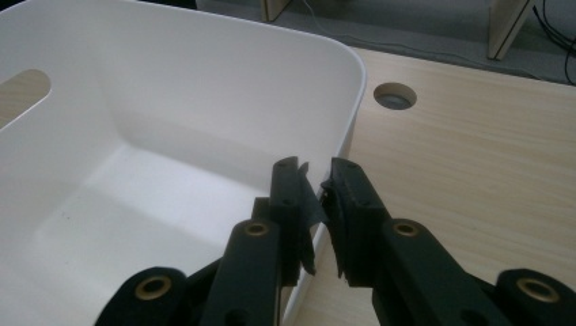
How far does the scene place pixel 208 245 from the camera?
247mm

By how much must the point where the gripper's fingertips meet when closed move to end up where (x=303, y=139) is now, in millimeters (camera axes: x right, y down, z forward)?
(4, -25, 121)

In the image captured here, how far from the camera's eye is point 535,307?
0.167 feet

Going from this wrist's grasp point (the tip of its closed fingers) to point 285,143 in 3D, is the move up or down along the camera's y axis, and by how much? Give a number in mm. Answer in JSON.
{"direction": "up", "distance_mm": 23}

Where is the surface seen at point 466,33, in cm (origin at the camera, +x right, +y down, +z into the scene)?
(95.2, -68.9, 155.7)

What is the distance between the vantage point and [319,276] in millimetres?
231

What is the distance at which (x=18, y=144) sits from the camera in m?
0.230

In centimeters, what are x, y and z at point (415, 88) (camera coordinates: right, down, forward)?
(15.3, -8.9, 35.4)

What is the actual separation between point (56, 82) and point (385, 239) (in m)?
0.282

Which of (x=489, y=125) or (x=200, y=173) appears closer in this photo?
(x=200, y=173)

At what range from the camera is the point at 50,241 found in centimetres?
25.2

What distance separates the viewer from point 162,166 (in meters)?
0.296

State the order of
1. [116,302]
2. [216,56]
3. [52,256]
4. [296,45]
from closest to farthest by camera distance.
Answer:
[116,302], [296,45], [216,56], [52,256]

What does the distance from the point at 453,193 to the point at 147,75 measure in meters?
0.290

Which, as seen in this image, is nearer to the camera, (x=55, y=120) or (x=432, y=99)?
(x=55, y=120)

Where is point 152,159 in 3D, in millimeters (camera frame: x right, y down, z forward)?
(-138, -3, 302)

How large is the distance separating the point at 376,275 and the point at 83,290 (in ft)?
0.812

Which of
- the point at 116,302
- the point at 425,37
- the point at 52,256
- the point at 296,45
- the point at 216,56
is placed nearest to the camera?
the point at 116,302

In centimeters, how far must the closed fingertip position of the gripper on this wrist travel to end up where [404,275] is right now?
5.9

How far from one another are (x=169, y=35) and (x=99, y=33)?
7.3 centimetres

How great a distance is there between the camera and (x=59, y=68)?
23.5cm

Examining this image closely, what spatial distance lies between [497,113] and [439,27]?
1564 millimetres

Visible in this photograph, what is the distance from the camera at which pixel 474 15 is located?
164.5cm

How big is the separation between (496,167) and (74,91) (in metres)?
0.392

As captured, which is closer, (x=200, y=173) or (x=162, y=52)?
(x=162, y=52)

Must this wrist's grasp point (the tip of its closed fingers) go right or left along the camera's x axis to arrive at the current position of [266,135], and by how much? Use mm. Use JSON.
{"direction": "left", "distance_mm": 26}

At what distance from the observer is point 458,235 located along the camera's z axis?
0.805 feet
